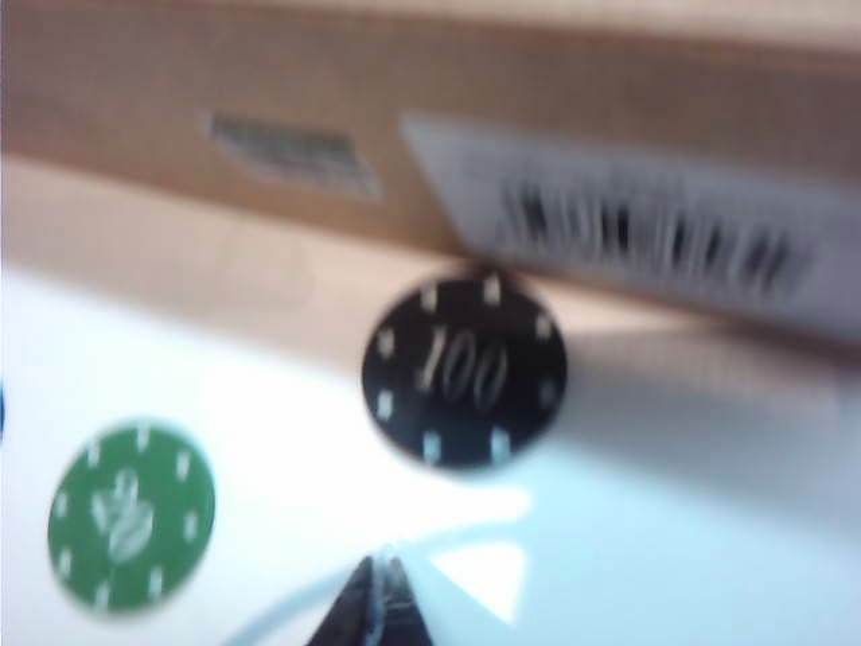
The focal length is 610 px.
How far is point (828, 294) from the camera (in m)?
0.08
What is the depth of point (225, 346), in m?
0.13
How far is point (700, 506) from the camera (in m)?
0.10
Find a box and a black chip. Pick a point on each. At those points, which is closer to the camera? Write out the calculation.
Box: pixel (659, 148), depth ≈ 6.2 cm
Black chip: pixel (464, 370), depth ≈ 11.3 cm
Comparison: 6.2 < 11.3
Answer: box
